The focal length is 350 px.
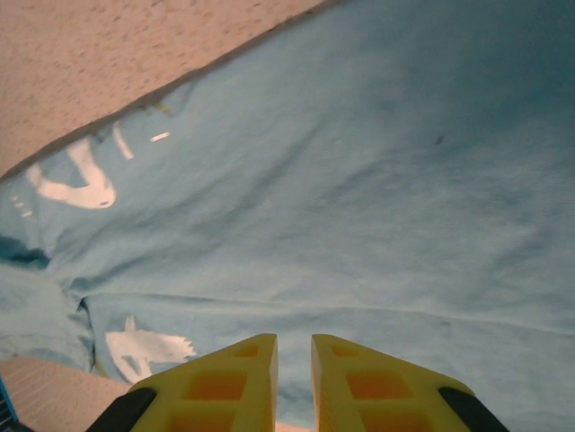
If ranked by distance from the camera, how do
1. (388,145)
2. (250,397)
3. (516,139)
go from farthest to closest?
(388,145)
(516,139)
(250,397)

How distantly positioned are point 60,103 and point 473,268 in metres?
0.295

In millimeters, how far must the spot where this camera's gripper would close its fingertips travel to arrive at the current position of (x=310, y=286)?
95

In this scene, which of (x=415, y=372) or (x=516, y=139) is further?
(x=516, y=139)

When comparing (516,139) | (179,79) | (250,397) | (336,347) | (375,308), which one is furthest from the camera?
(179,79)

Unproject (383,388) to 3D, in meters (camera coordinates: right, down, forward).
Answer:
(0.019, 0.034, 0.071)

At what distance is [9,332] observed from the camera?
1.391ft

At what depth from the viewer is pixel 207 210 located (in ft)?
0.695

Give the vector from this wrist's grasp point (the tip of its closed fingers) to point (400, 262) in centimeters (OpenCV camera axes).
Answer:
(4.8, -1.6, 6.4)

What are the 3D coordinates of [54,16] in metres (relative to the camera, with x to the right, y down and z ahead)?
(-0.159, -0.138, 0.236)

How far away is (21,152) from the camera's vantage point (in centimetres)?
31.8

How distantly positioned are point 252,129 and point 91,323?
0.283 metres

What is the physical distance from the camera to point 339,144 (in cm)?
15.6

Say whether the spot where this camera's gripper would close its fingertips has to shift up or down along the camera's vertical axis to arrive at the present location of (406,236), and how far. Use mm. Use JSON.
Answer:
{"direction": "up", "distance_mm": 27}

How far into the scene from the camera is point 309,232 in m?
0.178

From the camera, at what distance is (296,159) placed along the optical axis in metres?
0.170

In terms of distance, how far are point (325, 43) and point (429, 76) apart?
46 mm

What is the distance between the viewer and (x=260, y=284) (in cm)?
20.6

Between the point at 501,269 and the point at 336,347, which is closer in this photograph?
the point at 336,347

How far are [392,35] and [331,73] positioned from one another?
0.092 ft

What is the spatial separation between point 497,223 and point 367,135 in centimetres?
6.1

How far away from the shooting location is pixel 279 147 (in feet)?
0.566

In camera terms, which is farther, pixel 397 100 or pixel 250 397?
pixel 397 100

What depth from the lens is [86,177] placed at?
0.252 meters

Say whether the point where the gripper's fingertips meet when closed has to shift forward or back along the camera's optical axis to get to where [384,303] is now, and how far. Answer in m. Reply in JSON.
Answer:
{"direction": "forward", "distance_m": 0.074}

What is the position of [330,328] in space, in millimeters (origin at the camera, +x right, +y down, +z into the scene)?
(22, 59, 189)

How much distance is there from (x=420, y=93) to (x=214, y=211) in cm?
12.8
